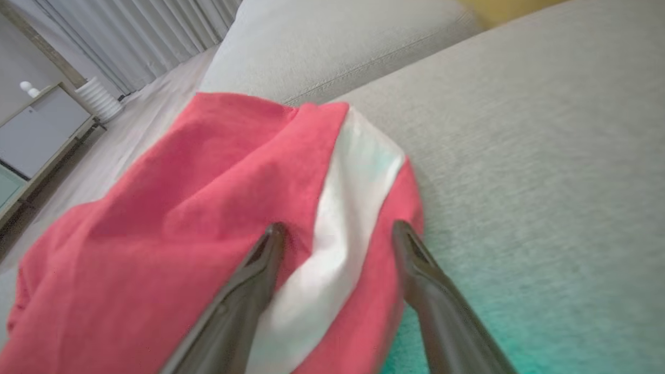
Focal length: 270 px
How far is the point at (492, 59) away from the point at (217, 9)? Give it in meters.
3.445 m

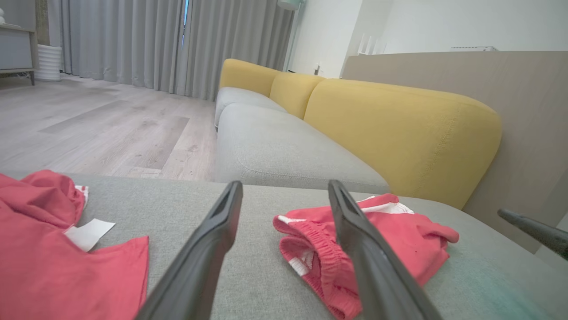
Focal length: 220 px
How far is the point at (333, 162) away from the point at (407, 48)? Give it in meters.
1.355 m

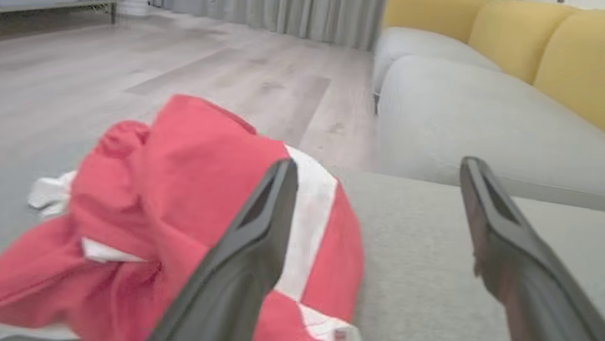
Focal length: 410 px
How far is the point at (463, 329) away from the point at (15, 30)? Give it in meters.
2.660 m

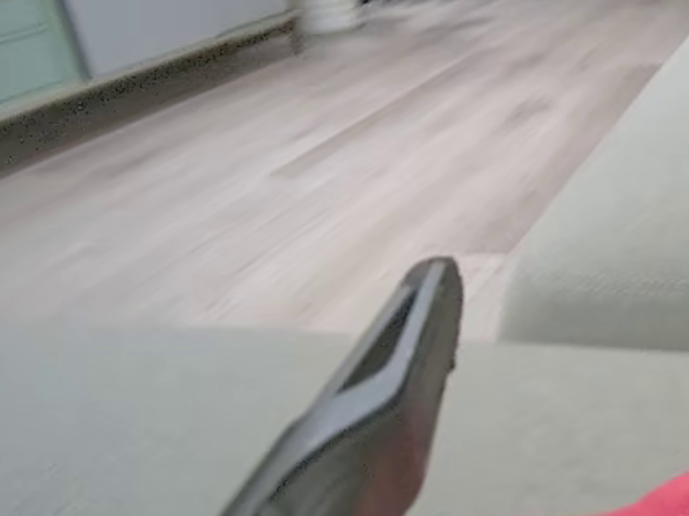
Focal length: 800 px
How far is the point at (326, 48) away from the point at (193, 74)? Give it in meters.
0.474 m

